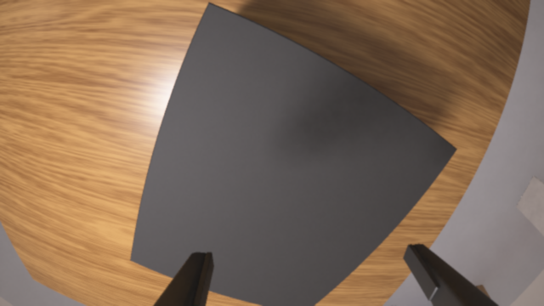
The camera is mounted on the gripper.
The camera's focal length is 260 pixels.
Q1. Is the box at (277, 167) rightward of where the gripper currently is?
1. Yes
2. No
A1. 2

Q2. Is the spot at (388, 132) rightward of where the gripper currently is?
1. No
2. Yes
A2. 2

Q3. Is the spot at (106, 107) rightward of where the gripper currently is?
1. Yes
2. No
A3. 2

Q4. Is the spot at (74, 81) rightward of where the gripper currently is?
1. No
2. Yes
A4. 1

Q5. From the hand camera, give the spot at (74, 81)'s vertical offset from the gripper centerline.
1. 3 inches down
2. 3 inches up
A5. 2

